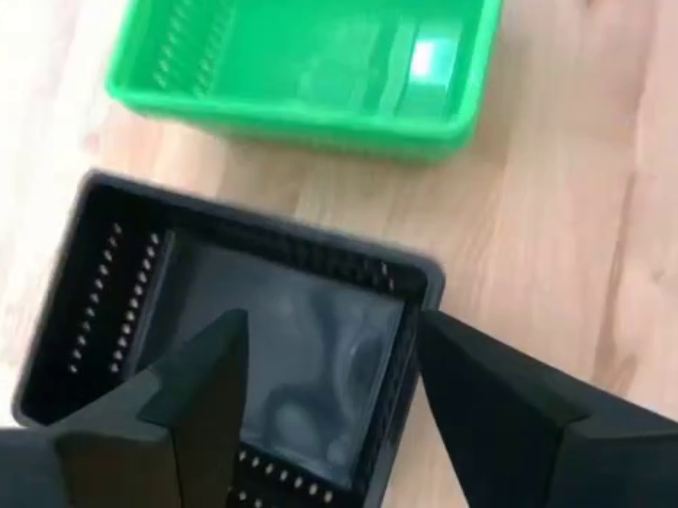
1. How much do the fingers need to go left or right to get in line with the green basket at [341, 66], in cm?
right by 1.6
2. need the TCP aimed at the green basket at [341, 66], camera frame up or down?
up
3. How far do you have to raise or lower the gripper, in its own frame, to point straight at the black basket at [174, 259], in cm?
down by 3.5
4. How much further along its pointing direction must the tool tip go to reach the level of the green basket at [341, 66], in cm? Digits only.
16.6
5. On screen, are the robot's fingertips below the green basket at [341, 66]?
yes
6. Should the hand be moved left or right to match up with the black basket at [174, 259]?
left
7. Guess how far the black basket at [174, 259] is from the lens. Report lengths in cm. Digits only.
25.3
